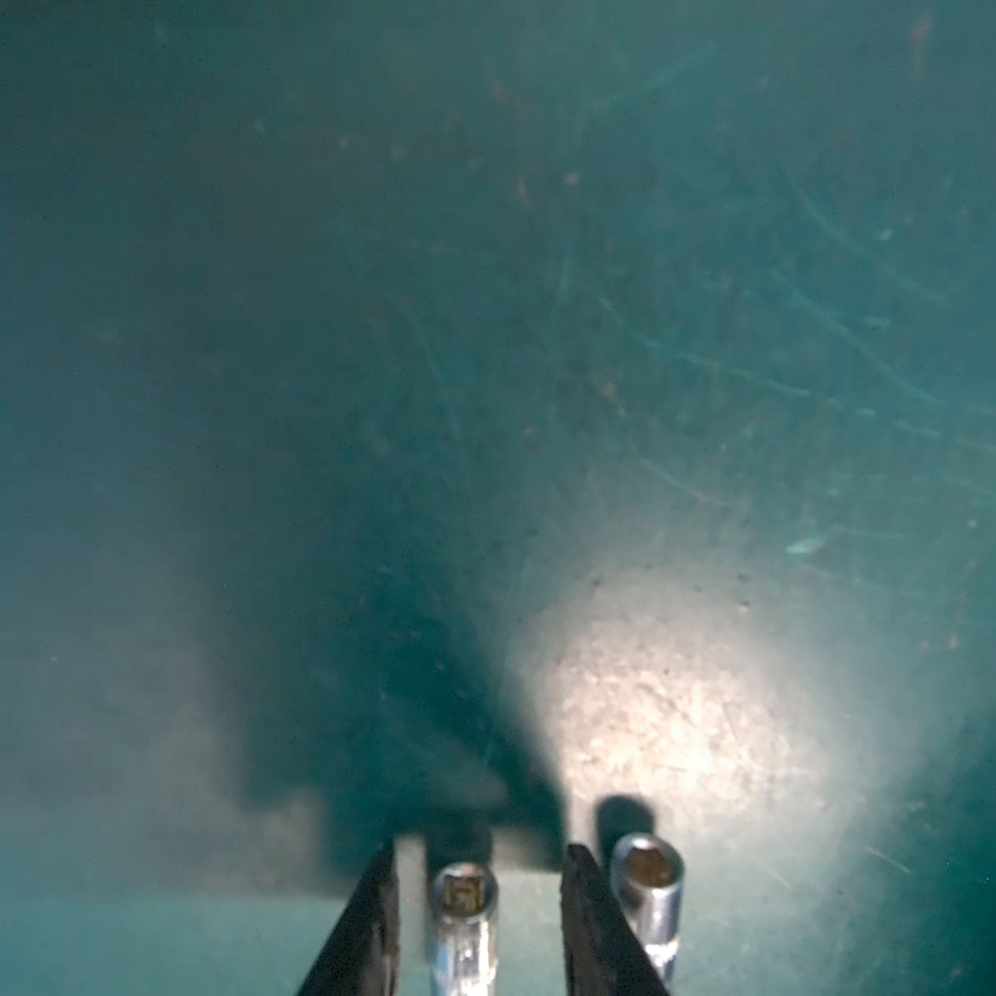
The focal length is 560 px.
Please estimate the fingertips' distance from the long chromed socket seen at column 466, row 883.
Looks like 0.7 cm.
